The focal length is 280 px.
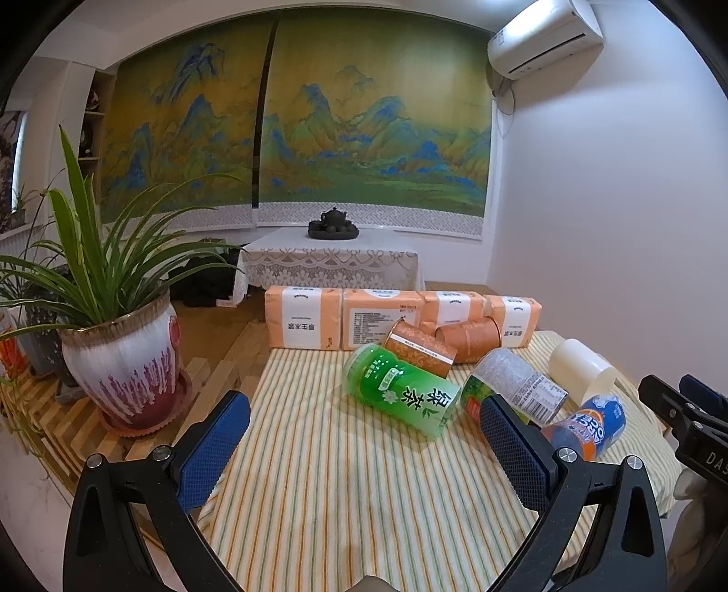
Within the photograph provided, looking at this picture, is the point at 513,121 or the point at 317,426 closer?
the point at 317,426

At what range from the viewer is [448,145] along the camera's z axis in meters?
1.495

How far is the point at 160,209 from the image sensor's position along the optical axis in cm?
148.3

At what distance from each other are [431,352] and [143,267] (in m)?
0.344

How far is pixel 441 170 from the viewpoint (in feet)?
5.127

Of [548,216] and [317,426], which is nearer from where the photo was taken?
[317,426]

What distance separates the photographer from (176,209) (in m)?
1.503

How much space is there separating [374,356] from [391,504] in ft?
0.487

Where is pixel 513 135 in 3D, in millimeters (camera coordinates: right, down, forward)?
(942, -1115, 1346)

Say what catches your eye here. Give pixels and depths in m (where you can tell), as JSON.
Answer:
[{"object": "potted plant", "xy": [118, 359]}, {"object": "landscape mural", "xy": [318, 127], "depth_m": 1.415}, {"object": "bench", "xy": [318, 477], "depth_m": 0.213}, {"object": "air conditioner", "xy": [546, 38]}, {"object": "lace-covered table", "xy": [328, 264]}]

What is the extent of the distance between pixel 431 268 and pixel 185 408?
1723 millimetres

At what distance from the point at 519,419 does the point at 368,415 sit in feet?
0.752

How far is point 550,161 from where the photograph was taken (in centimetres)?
106.8

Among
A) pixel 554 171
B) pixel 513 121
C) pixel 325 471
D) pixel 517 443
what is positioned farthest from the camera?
pixel 513 121

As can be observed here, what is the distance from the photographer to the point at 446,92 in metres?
1.336

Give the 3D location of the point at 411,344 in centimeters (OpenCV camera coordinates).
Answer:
(5.5, 4.1, 33.3)

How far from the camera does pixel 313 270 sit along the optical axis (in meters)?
1.063

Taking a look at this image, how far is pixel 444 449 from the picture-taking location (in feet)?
0.824
